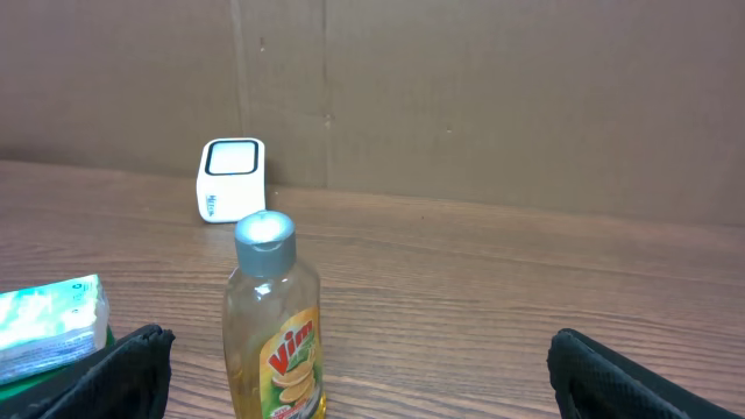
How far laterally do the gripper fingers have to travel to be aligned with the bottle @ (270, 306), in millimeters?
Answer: Left: 52 mm.
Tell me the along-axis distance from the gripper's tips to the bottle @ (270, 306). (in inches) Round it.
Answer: 3 in.
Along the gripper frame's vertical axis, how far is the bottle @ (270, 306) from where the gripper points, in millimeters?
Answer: Down: 58 mm.
